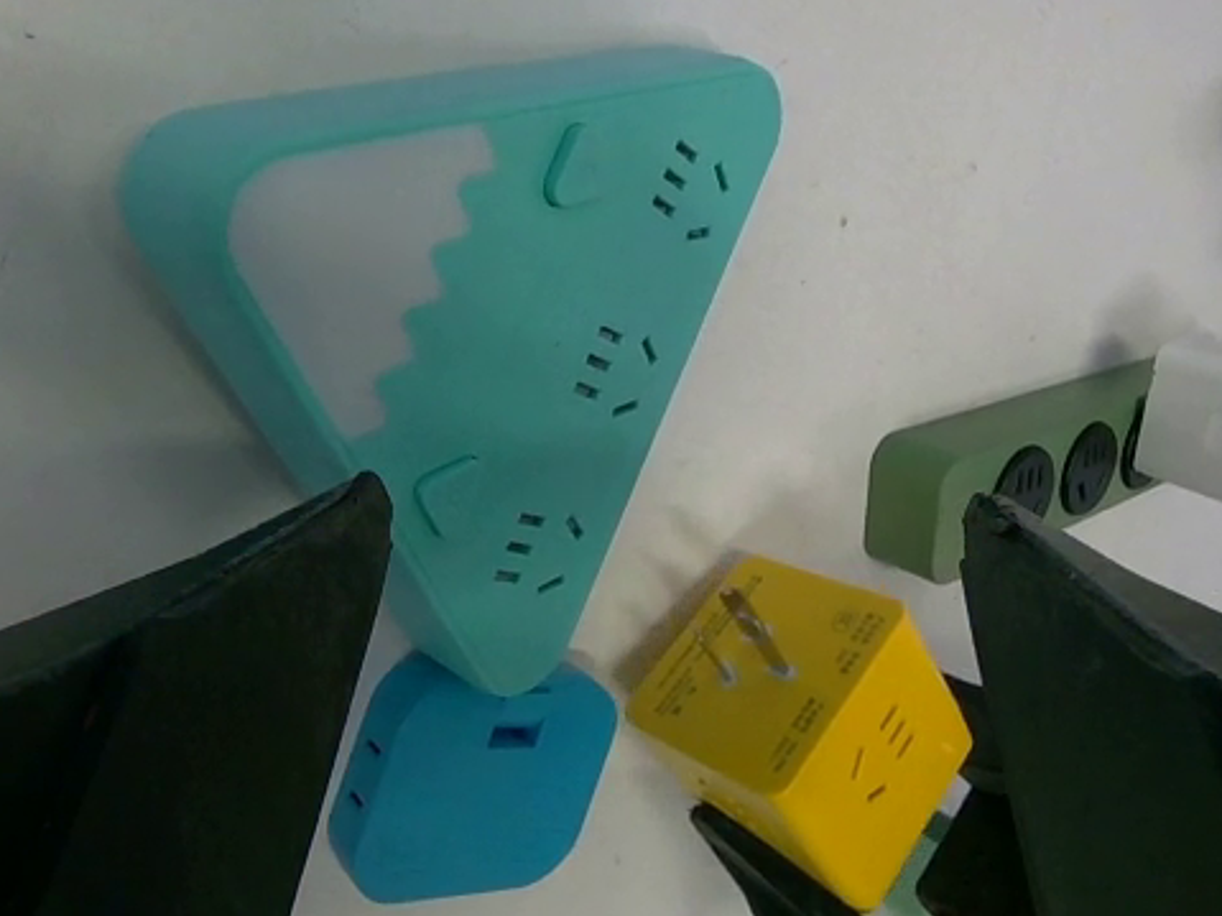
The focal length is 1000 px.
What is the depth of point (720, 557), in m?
0.299
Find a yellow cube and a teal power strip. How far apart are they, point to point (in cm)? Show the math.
Yellow cube: pixel (799, 705), depth ~ 24.1 cm
Teal power strip: pixel (447, 276), depth ~ 17.2 cm
Offset in the image plane ~ 11.7 cm
Depth offset = 24.1 - 17.2 = 6.9 cm
Total distance = sqrt(offset in the image plane**2 + depth offset**2) = sqrt(11.7**2 + 6.9**2) = 13.6 cm
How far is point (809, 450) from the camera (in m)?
0.313
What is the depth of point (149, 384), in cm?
18.5
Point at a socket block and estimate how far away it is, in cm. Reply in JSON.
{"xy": [1054, 447], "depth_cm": 35.7}
